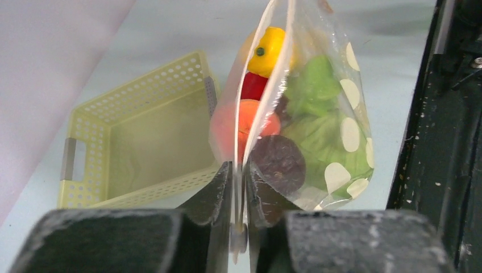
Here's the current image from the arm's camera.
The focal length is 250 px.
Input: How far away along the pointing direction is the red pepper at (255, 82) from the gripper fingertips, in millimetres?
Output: Roughly 90 millimetres
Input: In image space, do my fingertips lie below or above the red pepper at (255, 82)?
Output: Below
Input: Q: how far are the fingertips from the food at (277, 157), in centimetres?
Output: Roughly 3.6 centimetres
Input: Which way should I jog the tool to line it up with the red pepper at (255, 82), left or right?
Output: Right
